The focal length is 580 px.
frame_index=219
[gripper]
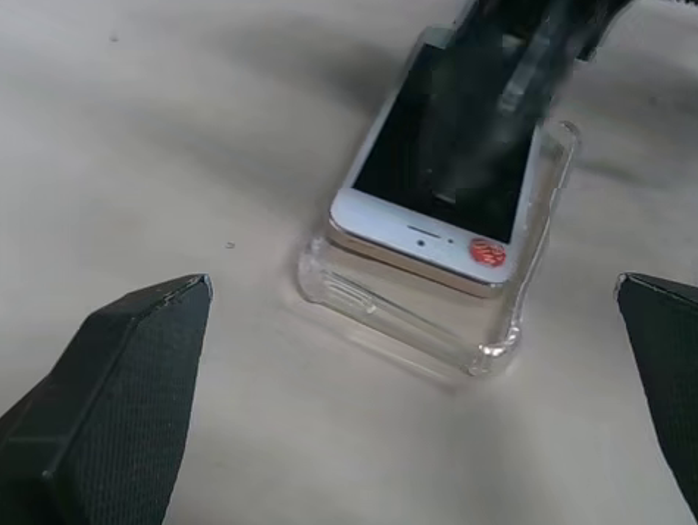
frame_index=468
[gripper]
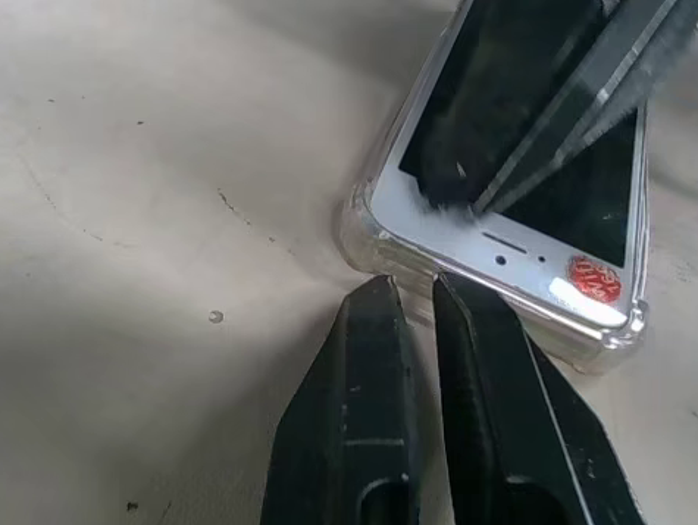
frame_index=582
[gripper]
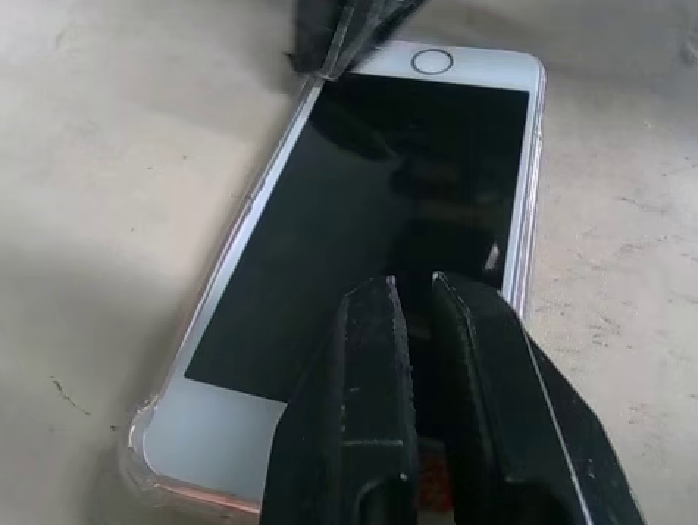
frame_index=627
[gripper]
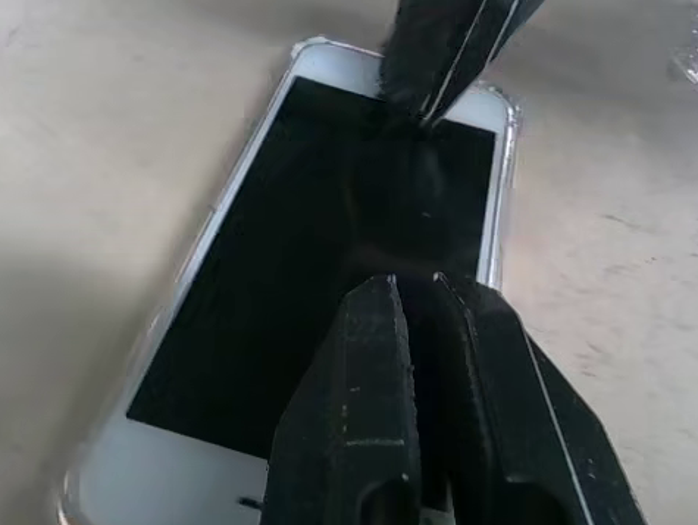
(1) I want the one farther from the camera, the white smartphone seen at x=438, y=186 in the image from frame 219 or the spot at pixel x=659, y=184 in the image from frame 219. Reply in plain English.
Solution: The spot at pixel x=659, y=184 in the image from frame 219 is further away.
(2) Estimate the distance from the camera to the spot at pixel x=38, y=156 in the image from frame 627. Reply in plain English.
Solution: Looks like 4.7 inches.
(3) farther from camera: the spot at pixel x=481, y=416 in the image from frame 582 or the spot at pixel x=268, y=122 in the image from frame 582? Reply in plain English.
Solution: Looks like the spot at pixel x=268, y=122 in the image from frame 582.
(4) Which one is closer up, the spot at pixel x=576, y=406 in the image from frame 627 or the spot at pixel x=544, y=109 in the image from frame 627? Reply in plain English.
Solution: The spot at pixel x=576, y=406 in the image from frame 627 sits closer.
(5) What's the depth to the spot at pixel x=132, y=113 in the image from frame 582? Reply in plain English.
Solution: Roughly 5.5 inches.
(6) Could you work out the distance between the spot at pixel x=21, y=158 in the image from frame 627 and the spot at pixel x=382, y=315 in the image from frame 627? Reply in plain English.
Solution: My estimate is 3.4 inches.
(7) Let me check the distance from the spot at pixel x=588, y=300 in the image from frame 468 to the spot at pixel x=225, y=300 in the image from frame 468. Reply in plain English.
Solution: Looks like 2.5 inches.
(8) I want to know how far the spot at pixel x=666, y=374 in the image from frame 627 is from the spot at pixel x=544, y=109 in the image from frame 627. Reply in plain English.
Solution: I get 3.0 inches.
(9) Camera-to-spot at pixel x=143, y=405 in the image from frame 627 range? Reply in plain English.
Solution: That's 3.6 inches.
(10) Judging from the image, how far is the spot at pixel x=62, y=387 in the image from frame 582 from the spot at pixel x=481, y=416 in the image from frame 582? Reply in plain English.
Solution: Just about 2.9 inches.
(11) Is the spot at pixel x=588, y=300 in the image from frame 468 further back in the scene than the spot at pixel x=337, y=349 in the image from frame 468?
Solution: yes
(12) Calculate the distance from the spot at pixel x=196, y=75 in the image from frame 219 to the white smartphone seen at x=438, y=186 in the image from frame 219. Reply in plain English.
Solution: 4.1 inches
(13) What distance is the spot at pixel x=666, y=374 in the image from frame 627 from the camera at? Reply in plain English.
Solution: 4.3 inches or so.
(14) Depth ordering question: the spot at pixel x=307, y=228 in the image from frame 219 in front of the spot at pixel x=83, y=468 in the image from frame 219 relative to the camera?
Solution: no
